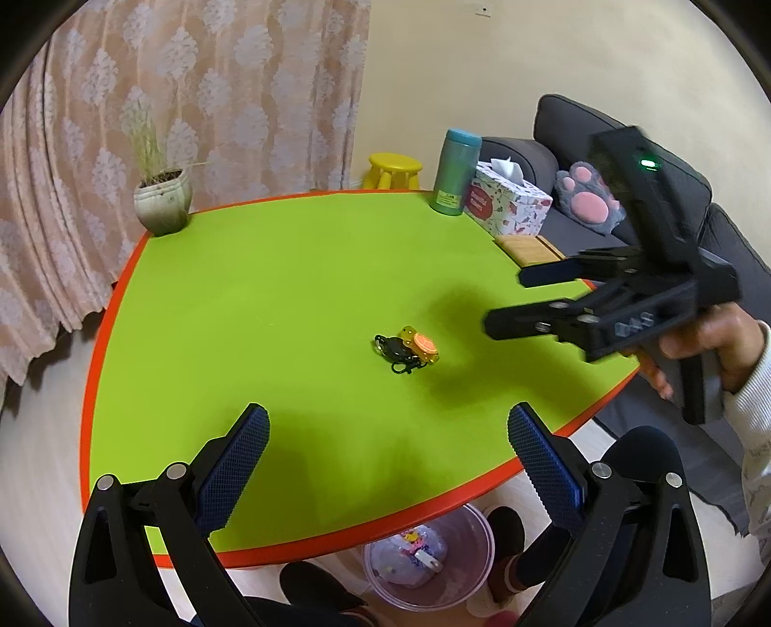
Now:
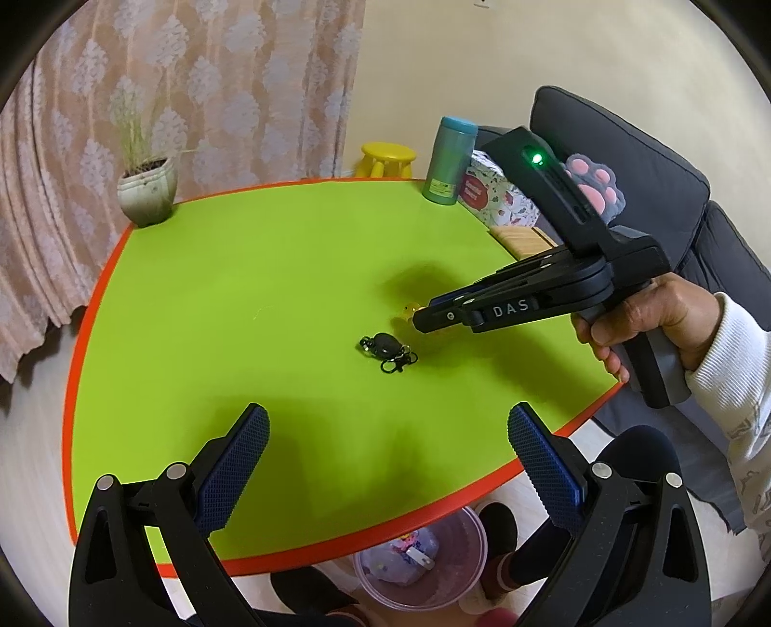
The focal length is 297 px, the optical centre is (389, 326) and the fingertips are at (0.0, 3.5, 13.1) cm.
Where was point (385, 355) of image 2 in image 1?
[397, 357]
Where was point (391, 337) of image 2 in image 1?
[401, 341]
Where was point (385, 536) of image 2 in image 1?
[383, 530]
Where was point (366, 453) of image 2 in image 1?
[369, 460]
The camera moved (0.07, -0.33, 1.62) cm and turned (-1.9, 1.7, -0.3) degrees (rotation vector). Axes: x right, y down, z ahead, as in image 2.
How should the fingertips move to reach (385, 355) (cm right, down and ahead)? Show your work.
Match in image 1: (397, 357)
Lens distortion: small
Corrected for the turn = (397, 357) rotated by (1.9, -1.7, 0.3) degrees = (388, 347)
Shift in y = 347 − 355 = -8 px, too small to triangulate
Depth by eye ≈ 24.3 cm
Right of the camera = (x − centre x) × depth ÷ focal length = (385 − 389) × 24.3 ÷ 297 = -0.3 cm
Down from the camera = (y − centre y) × depth ÷ focal length = (355 − 326) × 24.3 ÷ 297 = 2.4 cm
From the fingertips = (right, down, depth) − fingertips = (-0.3, 2.4, 24.3) − (0.0, 3.5, 13.1) = (-0.3, -1.1, 11.2) cm
Between the fingers? no
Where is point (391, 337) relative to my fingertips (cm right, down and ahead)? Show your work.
Match in image 1: (401, 341)
Lens distortion: small
Corrected for the turn = (401, 341) rotated by (1.9, -1.7, 0.3) degrees = (392, 331)
Shift in y = 331 − 337 = -6 px, too small to triangulate
Depth by eye ≈ 25.0 cm
Right of the camera = (x − centre x) × depth ÷ focal length = (391 − 389) × 25.0 ÷ 297 = 0.2 cm
Down from the camera = (y − centre y) × depth ÷ focal length = (337 − 326) × 25.0 ÷ 297 = 0.9 cm
From the fingertips = (right, down, depth) − fingertips = (0.2, 0.9, 25.0) − (0.0, 3.5, 13.1) = (0.2, -2.6, 11.9) cm
Between the fingers? no
